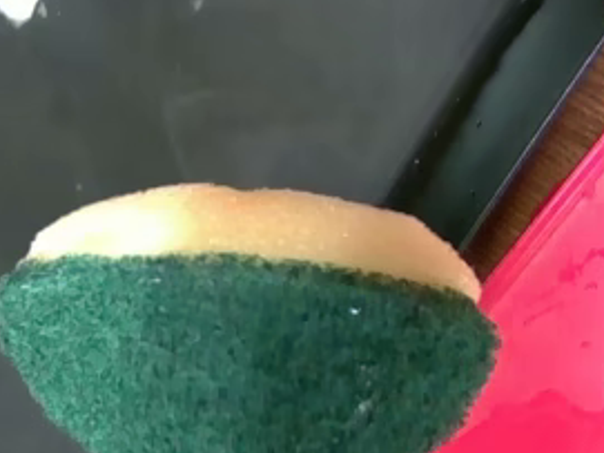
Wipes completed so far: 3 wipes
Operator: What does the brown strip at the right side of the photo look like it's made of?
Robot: Wood
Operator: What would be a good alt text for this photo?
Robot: A close-up of a two-layer sponge with a green scouring side above a dark, wet surface.
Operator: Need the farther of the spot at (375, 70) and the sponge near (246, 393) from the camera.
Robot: the spot at (375, 70)
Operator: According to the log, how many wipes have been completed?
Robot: The log says 3 wipes have been completed.
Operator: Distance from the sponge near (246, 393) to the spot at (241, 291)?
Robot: 1.1 cm
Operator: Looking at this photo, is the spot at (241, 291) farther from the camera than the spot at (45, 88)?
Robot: no
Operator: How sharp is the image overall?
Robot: Somewhat soft and blurry
